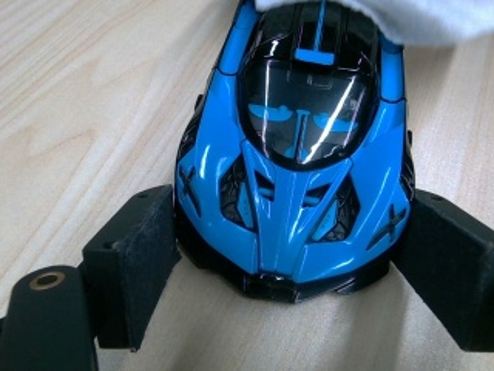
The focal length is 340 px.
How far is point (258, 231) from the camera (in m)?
0.080
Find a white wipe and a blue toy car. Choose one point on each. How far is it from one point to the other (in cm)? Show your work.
White wipe: at (417, 22), depth ≈ 9.7 cm
Blue toy car: at (294, 166), depth ≈ 8.4 cm
Gap across the image ≈ 5.7 cm
Depth gap = 9.7 - 8.4 = 1.3 cm
Distance = sqrt(gap across the image^2 + depth gap^2) = sqrt(5.7^2 + 1.3^2) = 5.8 cm
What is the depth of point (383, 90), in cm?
9.3
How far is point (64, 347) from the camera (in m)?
0.045
